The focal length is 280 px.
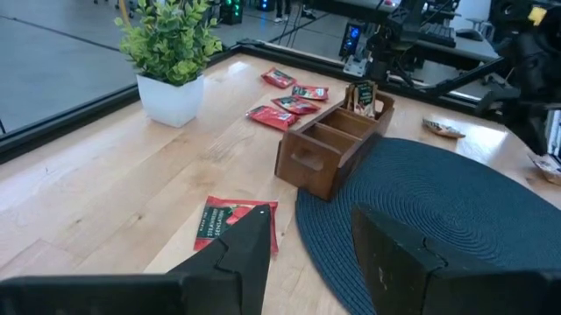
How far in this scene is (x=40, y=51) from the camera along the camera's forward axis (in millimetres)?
2509

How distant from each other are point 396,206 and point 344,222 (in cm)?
8.3

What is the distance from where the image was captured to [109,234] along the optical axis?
0.828 feet

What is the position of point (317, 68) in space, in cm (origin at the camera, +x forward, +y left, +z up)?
(72.4, -8.9, 23.4)

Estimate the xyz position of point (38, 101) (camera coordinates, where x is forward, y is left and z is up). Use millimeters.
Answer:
(1843, 1608, 383)

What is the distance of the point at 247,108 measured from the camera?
497 millimetres

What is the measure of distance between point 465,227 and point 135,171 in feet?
1.299

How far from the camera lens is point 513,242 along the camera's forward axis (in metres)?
0.330

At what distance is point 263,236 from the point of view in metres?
0.083

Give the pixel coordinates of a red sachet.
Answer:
(232, 220)

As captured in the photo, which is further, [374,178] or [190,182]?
[374,178]

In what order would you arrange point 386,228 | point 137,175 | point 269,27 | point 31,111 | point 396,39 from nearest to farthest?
point 386,228, point 137,175, point 396,39, point 31,111, point 269,27

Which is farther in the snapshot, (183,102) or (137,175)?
(183,102)

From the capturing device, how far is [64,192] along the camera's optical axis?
28.4 centimetres

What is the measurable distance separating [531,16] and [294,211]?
1.494 feet

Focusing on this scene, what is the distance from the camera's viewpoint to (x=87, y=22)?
3348 millimetres

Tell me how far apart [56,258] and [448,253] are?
0.281 metres

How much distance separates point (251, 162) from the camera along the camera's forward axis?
37.3 centimetres
